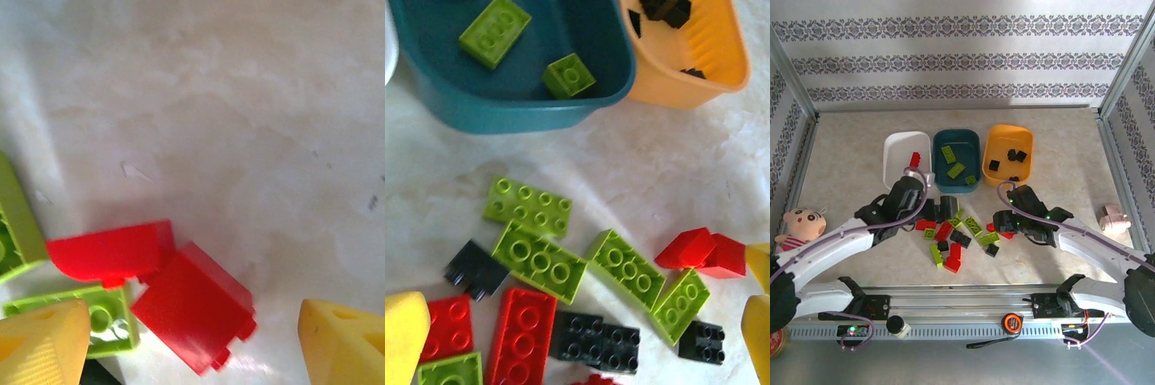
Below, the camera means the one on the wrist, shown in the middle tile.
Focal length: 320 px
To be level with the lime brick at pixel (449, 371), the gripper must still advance 42 millimeters.
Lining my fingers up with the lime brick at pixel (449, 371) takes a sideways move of 75 millimeters to the left.
